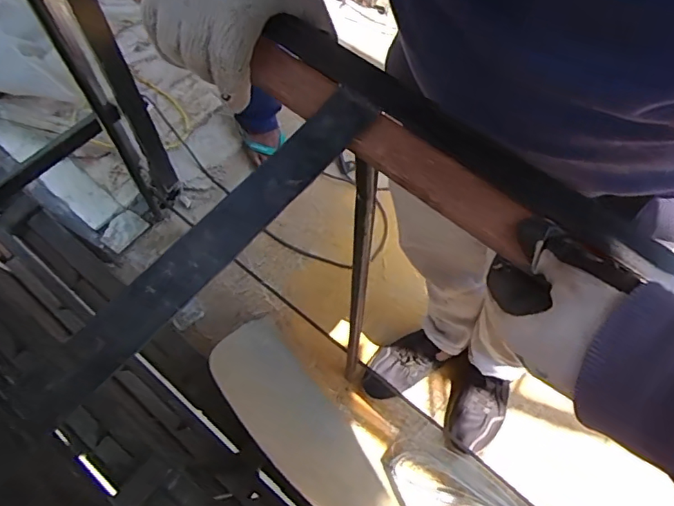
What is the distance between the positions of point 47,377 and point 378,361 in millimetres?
883

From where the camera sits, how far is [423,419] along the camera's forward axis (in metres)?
1.072

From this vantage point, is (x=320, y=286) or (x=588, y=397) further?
(x=320, y=286)

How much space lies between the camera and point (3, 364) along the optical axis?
1.735ft

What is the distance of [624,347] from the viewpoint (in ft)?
0.727

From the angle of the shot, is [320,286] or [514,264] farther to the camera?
[320,286]

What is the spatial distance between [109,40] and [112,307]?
0.819 meters

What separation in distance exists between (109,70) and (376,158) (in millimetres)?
825

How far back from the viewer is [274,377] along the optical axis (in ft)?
3.295

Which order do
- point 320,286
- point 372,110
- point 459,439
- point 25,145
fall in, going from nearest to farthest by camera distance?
point 372,110
point 459,439
point 320,286
point 25,145

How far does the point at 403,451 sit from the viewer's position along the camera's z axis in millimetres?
1045

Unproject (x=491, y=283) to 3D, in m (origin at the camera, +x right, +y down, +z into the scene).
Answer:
(0.093, 0.019, 0.310)

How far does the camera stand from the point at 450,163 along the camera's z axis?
33.2 cm

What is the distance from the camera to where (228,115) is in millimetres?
1447

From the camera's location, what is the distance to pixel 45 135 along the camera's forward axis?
1.488 m

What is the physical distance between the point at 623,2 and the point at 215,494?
756 mm

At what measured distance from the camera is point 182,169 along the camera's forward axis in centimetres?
134.5

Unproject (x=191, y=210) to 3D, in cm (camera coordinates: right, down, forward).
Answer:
(-37.1, -10.8, 131.7)

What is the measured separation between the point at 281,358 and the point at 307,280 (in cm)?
23.7

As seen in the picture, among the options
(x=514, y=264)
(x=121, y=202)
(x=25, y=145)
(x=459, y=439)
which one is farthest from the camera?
(x=25, y=145)

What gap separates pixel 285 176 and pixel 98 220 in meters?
1.228

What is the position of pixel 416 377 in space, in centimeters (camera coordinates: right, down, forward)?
(16.6, 25.9, 106.7)

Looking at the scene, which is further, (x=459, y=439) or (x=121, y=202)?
(x=121, y=202)
